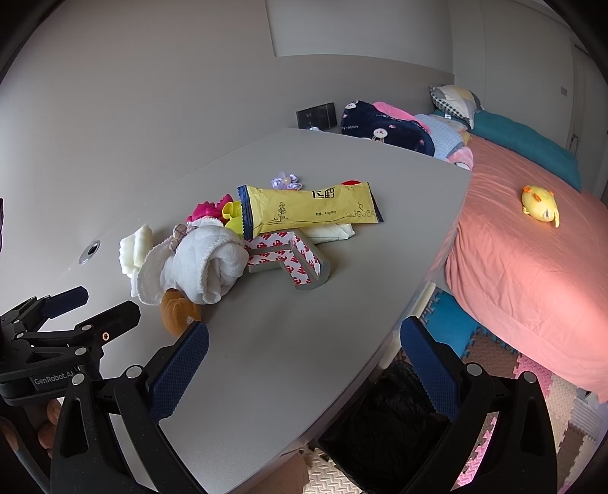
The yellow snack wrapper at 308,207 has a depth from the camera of 20.1 centimeters.
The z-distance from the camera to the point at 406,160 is 36.7 centimeters.
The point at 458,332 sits 82.4 centimeters from the camera.
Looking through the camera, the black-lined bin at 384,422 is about 61.7 centimeters away.
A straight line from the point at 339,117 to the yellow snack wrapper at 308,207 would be 67.7 centimeters long.
